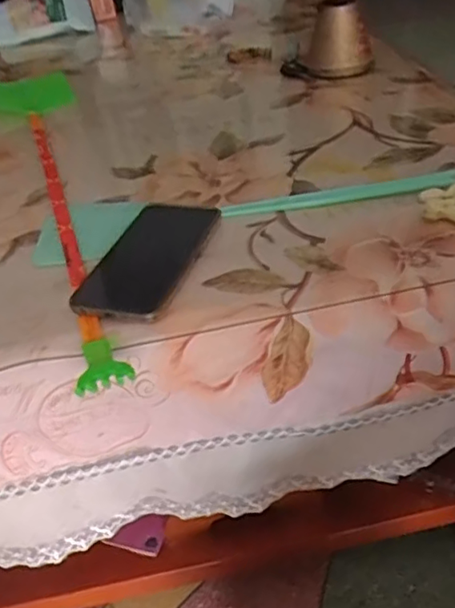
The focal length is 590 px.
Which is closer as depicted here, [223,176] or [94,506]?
[94,506]

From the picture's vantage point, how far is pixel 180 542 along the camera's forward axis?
26.42 inches

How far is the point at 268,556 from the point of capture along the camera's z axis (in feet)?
2.18

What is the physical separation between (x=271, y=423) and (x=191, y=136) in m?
0.41

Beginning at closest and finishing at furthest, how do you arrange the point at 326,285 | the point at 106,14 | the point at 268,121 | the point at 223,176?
the point at 326,285, the point at 223,176, the point at 268,121, the point at 106,14

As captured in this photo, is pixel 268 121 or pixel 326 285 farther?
pixel 268 121

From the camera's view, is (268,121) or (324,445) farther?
(268,121)

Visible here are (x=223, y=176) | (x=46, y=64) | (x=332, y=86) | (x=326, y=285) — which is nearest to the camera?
(x=326, y=285)

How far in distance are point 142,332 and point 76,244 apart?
0.16 metres

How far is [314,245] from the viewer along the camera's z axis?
1.669 ft

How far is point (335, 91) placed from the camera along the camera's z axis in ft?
2.64

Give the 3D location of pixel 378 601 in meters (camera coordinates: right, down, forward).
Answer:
(0.193, 0.382, 0.714)

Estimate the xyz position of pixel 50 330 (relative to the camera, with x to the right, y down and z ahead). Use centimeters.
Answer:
(-13.6, 2.2, 46.5)

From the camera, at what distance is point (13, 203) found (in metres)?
0.67

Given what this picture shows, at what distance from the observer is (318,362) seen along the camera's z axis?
18.51 inches

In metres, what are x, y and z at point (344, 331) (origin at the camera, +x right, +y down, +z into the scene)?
(0.091, 0.022, 0.454)

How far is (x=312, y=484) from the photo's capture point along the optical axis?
1.836 ft

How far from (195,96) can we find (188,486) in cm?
55.6

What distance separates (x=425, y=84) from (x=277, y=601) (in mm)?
694

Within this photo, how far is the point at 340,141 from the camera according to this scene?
2.198 feet

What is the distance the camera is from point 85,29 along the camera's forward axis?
4.125 feet

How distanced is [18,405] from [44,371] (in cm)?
3.6

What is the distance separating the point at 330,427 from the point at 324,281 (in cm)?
13.6
